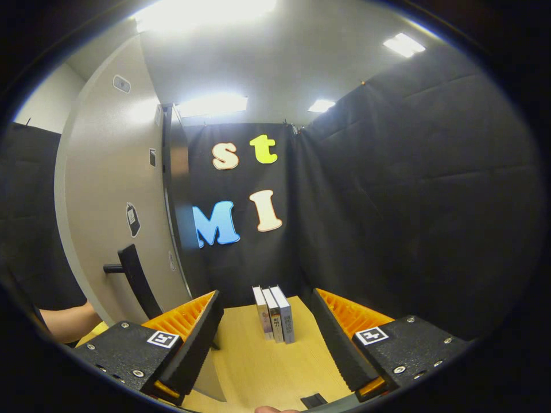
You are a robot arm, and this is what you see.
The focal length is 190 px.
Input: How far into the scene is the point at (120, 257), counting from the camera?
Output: It's 0.095 m away.
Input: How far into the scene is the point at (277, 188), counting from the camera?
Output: It's 1.190 m away.
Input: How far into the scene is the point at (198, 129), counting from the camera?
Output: It's 1.202 m away.
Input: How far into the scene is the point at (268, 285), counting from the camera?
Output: It's 0.979 m away.
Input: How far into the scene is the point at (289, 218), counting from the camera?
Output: It's 1.140 m away.
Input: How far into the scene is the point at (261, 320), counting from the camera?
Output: It's 0.493 m away.
